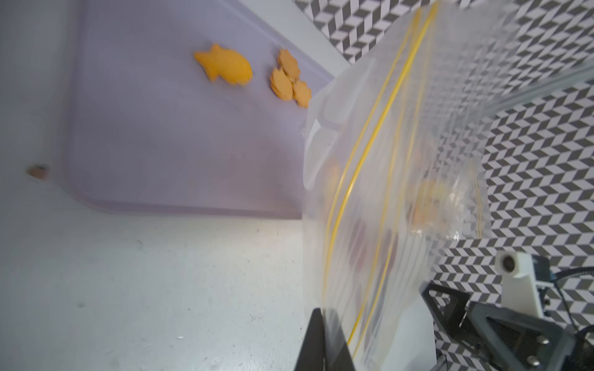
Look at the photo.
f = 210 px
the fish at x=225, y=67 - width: 5.3 cm
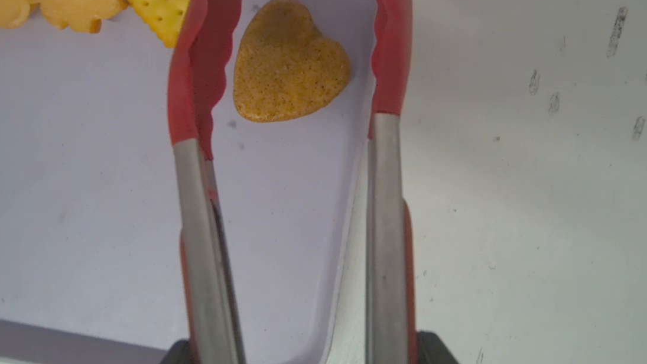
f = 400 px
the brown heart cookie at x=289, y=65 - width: 4.9 cm
